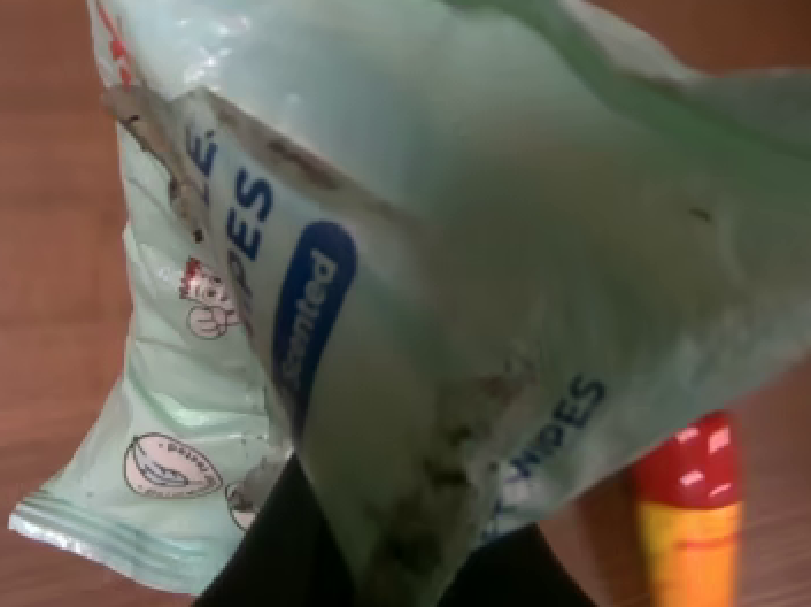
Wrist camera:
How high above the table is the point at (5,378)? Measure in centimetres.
roughly 0.0 centimeters

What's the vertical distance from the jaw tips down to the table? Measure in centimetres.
roughly 27.6 centimeters

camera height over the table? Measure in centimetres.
roughly 36.6 centimeters

